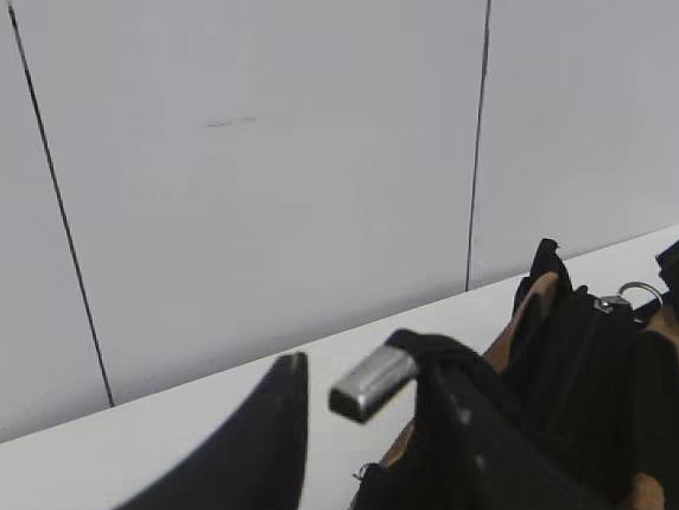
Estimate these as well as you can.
Input: Find which of the white panelled wall at (x=268, y=153) and the spot at pixel (x=492, y=112) lies farther from the camera.
[1] the spot at pixel (x=492, y=112)
[2] the white panelled wall at (x=268, y=153)
Output: [1] the spot at pixel (x=492, y=112)
Input: Find which of the spot at pixel (x=319, y=452) and the spot at pixel (x=634, y=224) lies farther from the camera.
[1] the spot at pixel (x=634, y=224)
[2] the spot at pixel (x=319, y=452)
Output: [1] the spot at pixel (x=634, y=224)
Input: Find which of the spot at pixel (x=62, y=57) and the spot at pixel (x=366, y=125) lies farther from the camera.
[1] the spot at pixel (x=62, y=57)
[2] the spot at pixel (x=366, y=125)
Output: [2] the spot at pixel (x=366, y=125)
Input: If I'm looking through this camera, how far away is the spot at pixel (x=29, y=313)?
[1] 0.225 m
[2] 1.752 m
[3] 0.884 m
[4] 0.446 m
Output: [4] 0.446 m
Input: How far back from the lens is the spot at pixel (x=80, y=335)?
[1] 0.471 m
[2] 1.735 m
[3] 0.904 m
Output: [1] 0.471 m
Input: what's the real distance the spot at pixel (x=366, y=125) to the white panelled wall at (x=268, y=153)
[1] 0.090 m
[2] 0.064 m
[3] 0.127 m
Output: [1] 0.090 m
